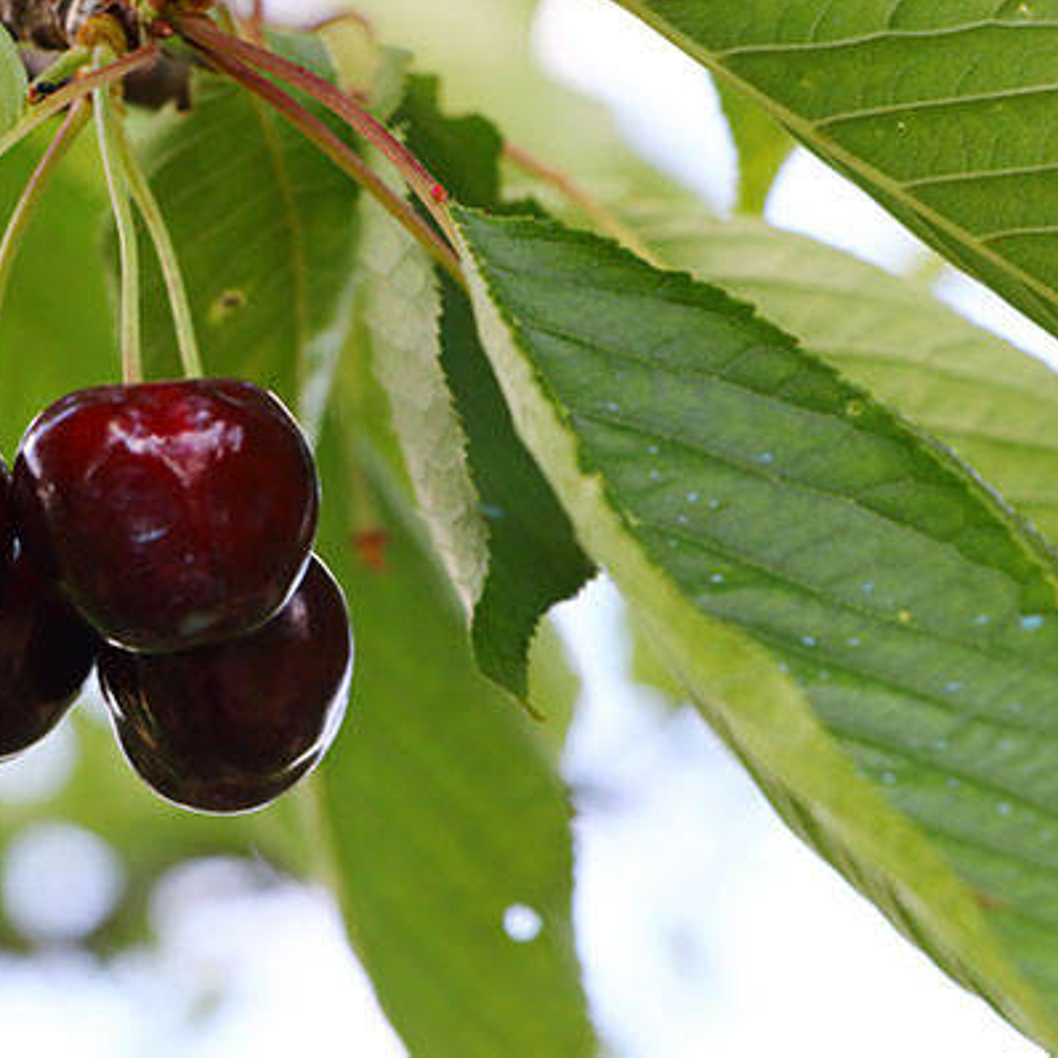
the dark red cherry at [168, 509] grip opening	2.4 centimetres
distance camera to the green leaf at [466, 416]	27.4 centimetres
